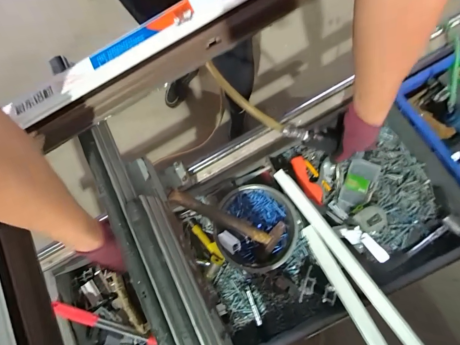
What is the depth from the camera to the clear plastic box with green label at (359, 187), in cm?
64.7
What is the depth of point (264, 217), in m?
0.592
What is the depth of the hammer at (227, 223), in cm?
54.6
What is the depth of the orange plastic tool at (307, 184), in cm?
64.6
